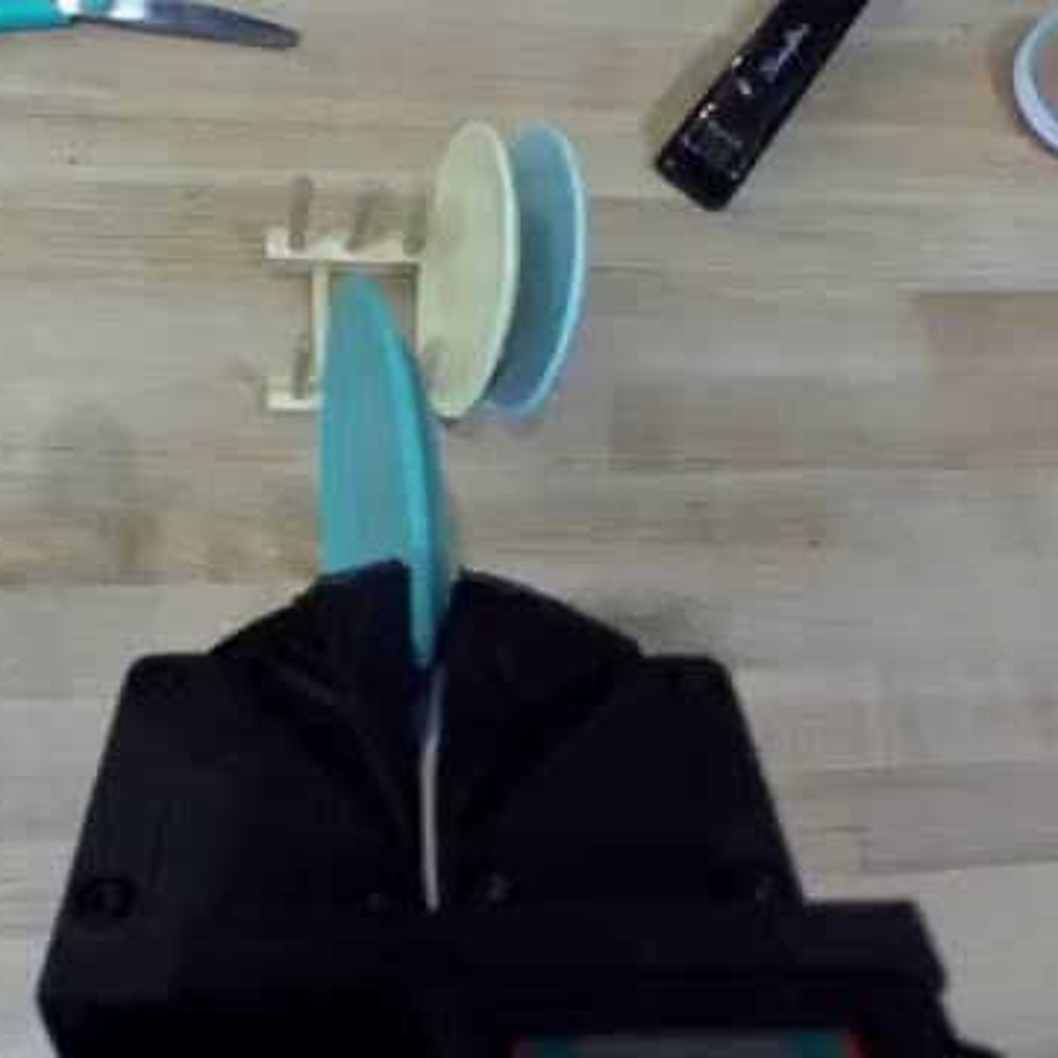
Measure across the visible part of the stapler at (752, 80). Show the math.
Actual size ≈ 3.6 cm
Opposite edges: (729, 62), (791, 111)
Size in the image = sqrt((791 - 729)^2 + (111 - 62)^2) = 79 px
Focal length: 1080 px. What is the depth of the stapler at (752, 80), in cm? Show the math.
Distance = focal length * actual size / size in the image = 1080 * 3.6 / 79 = 49.2 cm
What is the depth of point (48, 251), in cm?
47.2
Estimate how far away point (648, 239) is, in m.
0.513
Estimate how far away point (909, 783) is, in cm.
47.7
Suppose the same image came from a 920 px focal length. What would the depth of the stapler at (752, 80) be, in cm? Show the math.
Distance = focal length * actual size / size in the image = 920 * 3.6 / 79 = 41.9 cm
